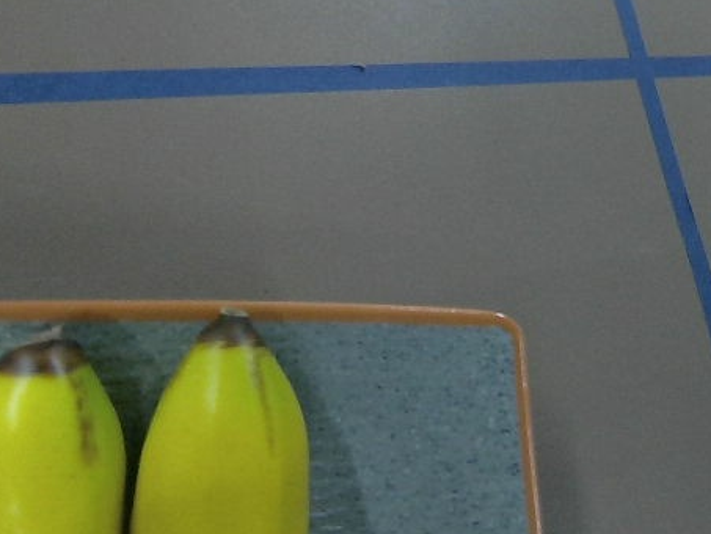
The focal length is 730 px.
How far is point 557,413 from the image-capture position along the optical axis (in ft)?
1.000

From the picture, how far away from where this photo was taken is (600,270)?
12.89 inches

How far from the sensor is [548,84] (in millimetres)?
341

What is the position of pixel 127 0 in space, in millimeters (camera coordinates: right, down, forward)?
(-86, -101, 276)

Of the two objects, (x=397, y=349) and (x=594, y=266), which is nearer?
(x=397, y=349)

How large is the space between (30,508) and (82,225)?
0.441 feet

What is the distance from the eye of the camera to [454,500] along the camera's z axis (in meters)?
0.215

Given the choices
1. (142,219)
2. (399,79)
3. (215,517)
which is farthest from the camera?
(399,79)

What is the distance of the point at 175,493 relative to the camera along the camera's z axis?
15.0 cm

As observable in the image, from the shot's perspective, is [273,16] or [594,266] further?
[594,266]

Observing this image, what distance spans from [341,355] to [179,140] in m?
0.113

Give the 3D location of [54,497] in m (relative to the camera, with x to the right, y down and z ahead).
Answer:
(-0.057, 0.044, 0.144)

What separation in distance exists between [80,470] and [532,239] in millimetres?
225

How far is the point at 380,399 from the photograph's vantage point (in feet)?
0.698

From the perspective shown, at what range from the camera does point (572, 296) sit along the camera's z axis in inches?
12.62

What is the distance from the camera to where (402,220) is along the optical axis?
0.987 feet

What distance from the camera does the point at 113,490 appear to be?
15.4cm

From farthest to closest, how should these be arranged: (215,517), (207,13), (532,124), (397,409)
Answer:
1. (532,124)
2. (207,13)
3. (397,409)
4. (215,517)

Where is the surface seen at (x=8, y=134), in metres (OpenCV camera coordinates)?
(-0.119, -0.046, 0.254)

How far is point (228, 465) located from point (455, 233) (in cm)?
18.0

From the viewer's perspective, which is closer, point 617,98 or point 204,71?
point 204,71

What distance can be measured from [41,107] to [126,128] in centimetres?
2.9
